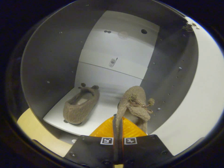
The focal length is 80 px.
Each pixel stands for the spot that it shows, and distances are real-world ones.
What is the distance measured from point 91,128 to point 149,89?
275mm

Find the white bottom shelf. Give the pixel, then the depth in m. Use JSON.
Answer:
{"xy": [103, 112], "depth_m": 0.264}

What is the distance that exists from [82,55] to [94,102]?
0.27 metres

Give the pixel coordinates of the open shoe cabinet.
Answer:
(49, 60)

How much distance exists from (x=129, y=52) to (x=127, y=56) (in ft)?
0.10

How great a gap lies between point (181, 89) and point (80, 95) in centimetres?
31.0

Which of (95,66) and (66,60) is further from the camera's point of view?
(95,66)

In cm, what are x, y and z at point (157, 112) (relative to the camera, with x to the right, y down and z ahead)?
(14.2, 10.3, 19.5)

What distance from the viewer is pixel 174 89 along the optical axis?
159 millimetres

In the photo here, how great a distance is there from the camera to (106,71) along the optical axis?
376 mm

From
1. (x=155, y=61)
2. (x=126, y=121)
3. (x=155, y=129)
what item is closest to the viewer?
(x=126, y=121)

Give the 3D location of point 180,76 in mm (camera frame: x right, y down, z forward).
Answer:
(183, -27, 145)

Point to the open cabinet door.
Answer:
(203,93)

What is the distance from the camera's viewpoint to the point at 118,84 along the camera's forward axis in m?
0.40

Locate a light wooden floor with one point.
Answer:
(35, 132)

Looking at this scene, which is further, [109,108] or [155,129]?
[109,108]

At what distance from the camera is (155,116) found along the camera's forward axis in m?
0.20

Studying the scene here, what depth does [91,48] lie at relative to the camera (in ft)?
1.09

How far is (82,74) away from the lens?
377 mm

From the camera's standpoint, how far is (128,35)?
1.022 ft

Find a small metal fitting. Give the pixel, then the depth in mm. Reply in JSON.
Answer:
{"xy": [113, 62], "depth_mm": 361}

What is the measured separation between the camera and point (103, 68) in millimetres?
370
